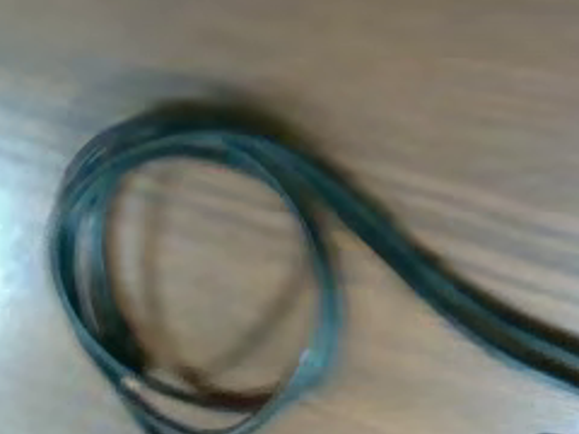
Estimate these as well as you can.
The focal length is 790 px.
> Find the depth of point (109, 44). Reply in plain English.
From the viewpoint of this photo, point (109, 44) is 29.3 cm away.
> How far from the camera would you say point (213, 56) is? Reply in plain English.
From where the picture was taken, point (213, 56) is about 28.2 cm away.
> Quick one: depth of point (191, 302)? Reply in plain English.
From where the picture was taken, point (191, 302) is about 31.7 cm away.
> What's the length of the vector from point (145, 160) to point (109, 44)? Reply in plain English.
The real-world distance between point (145, 160) and point (109, 44) is approximately 4.7 cm.
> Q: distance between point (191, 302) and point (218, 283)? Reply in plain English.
The actual distance between point (191, 302) and point (218, 283) is close to 1.5 cm.
